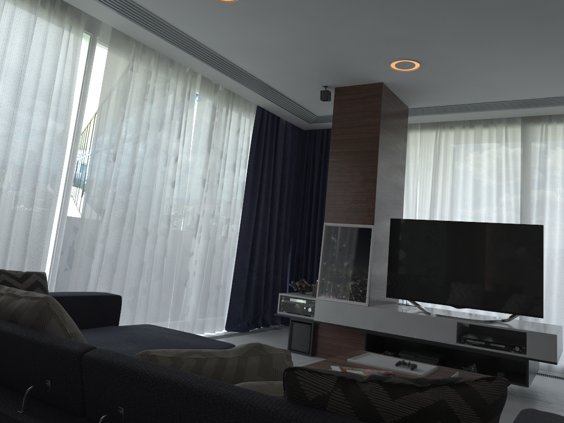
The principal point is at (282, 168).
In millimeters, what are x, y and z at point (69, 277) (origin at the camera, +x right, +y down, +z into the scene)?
(-1702, 880, 3899)

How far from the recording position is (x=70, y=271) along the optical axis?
3.91 metres

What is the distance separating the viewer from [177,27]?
3833mm

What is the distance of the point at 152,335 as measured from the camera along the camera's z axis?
294 cm

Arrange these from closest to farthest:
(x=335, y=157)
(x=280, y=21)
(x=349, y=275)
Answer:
(x=280, y=21)
(x=349, y=275)
(x=335, y=157)

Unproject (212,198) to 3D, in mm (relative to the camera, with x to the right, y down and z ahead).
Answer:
(-721, 310, 5033)

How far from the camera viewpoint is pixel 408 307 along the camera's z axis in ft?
14.9

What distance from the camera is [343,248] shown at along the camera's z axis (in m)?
4.43

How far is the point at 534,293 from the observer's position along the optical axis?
3.71 m

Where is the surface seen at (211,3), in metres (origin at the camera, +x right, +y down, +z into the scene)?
(-0.49, -1.15, 3.40)

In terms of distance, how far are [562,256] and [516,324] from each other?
1291 mm

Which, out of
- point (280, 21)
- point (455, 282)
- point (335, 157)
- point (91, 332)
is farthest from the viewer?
point (335, 157)

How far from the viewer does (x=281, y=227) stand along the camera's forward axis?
6102mm

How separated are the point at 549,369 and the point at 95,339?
4.28m

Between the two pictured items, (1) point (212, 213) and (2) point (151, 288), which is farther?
(1) point (212, 213)

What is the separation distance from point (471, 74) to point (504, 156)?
1526 millimetres

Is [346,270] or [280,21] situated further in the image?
[346,270]

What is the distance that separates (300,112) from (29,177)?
10.4 ft

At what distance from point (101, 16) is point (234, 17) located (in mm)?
1069

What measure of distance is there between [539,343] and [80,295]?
3156mm

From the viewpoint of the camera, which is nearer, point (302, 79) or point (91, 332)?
point (91, 332)

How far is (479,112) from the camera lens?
5.16 m

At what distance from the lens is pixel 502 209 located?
520cm
